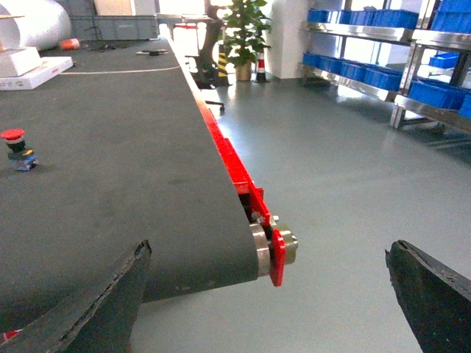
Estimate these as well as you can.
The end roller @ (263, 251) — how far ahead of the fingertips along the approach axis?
Estimated 10.0 inches.

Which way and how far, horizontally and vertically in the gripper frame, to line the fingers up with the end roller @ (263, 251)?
Shift 0.9 inches to the right and 9.4 inches down.

